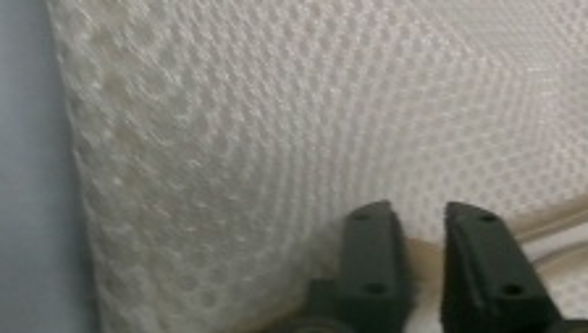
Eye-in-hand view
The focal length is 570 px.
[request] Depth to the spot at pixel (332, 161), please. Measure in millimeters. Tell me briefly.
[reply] Roughly 112 millimetres.
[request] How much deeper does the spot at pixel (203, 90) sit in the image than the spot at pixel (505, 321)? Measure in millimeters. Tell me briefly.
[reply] The gap is 26 millimetres.
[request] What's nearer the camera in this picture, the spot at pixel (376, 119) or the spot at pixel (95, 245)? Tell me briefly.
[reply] The nearer one is the spot at pixel (95, 245).
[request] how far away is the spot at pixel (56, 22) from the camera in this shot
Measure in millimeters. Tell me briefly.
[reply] Maybe 83 millimetres.
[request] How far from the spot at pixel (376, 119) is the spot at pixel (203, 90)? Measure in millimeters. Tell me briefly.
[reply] That's roughly 43 millimetres.
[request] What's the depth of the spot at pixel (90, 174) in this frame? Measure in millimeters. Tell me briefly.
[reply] Roughly 83 millimetres.
